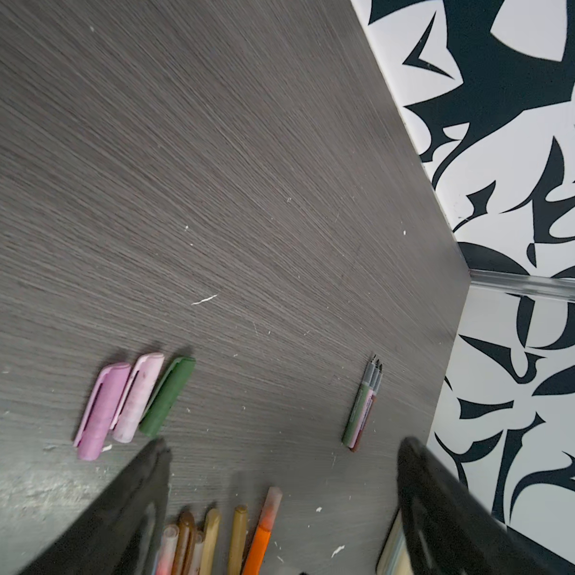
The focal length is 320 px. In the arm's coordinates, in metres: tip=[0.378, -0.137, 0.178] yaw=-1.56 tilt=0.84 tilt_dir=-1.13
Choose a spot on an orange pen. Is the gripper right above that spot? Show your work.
Orange pen: at (273, 498)
Going straight down, the gripper lands at: (94, 331)
Offset right in the image ≈ 0.155 m
Offset up in the image ≈ -0.207 m
Image right, in the arm's axes = (cos(yaw), sin(yaw)) = (cos(-1.56), sin(-1.56)) = (0.011, -1.000)
Image up, in the arm's axes = (-sin(yaw), cos(yaw)) = (1.000, 0.011)
Move = offset right · image right + offset up · image up = 0.155 · (0.011, -1.000) + (-0.207) · (1.000, 0.011) = (-0.205, -0.157) m
New position = tip + move = (0.378, -0.137) + (-0.205, -0.157) = (0.173, -0.294) m
Length of the move = √((-0.205)² + (-0.157)²) = 0.258 m
Lined up (within 0.02 m)? 0.258 ≥ 0.02, so no
